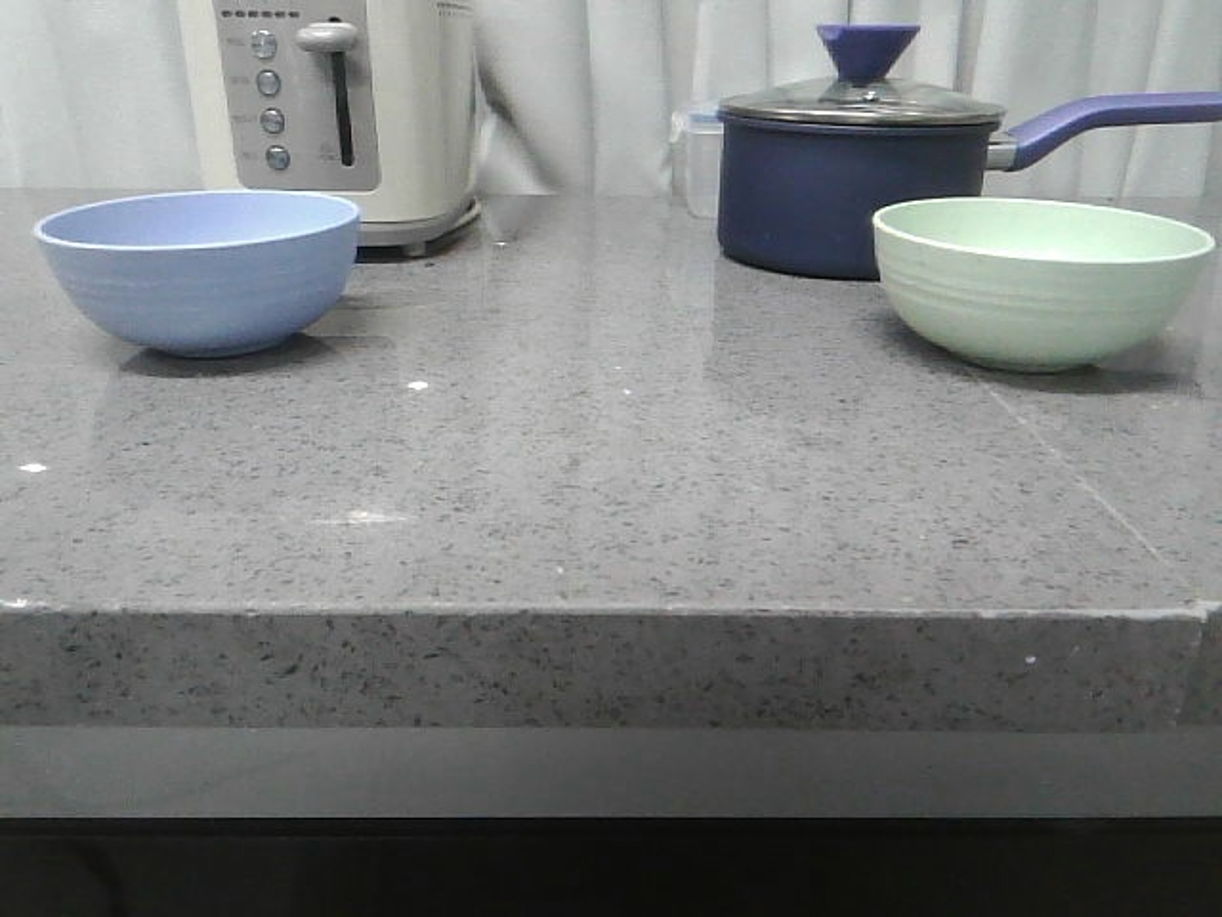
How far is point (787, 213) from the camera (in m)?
0.541
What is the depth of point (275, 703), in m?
0.255
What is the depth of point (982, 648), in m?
0.247
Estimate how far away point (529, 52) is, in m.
0.818
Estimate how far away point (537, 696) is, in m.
0.254
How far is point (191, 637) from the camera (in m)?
0.247
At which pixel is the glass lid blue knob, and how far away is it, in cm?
(869, 56), 55.4 cm
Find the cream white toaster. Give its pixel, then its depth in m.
(365, 104), 0.542 m
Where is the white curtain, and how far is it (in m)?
(579, 96), 0.836 m
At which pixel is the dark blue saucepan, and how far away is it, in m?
(808, 170), 0.528 m
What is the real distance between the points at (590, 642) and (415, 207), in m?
0.402
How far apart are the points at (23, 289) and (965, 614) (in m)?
0.923
